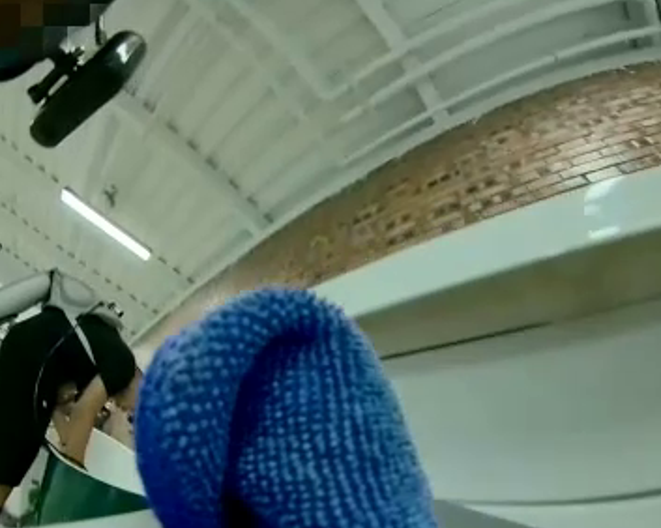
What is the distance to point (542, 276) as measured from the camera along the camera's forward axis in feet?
0.397

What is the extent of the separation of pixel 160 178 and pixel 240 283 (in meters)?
1.513

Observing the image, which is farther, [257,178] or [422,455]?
[257,178]

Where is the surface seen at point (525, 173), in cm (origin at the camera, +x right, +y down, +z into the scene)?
(69.9, -36.5, 95.2)

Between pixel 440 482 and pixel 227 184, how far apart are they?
9.284ft

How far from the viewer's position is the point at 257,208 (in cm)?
274.1

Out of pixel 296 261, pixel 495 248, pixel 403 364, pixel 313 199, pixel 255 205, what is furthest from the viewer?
pixel 255 205

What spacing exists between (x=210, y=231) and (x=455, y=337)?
316.0 centimetres

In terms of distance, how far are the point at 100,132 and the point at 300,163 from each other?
2.020 metres

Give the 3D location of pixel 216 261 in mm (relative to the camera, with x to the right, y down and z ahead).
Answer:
(-1343, -73, 3260)

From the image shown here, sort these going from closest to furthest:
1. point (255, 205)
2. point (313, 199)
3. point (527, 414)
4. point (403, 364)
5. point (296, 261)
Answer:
point (527, 414) < point (403, 364) < point (296, 261) < point (313, 199) < point (255, 205)

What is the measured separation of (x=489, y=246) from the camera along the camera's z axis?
5.62 inches

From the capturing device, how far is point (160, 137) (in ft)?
7.583

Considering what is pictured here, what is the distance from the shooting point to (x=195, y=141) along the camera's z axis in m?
2.343

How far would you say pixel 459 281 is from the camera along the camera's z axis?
0.455ft

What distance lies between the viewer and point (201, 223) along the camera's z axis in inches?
115.48

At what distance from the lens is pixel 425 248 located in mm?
174

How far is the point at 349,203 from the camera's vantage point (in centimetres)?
175.5

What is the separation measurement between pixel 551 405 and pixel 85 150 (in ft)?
12.350

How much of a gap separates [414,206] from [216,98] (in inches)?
70.87

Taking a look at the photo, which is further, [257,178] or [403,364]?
[257,178]

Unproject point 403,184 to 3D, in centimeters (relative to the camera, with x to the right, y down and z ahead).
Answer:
(37.0, -41.6, 147.8)

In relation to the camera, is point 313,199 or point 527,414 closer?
point 527,414
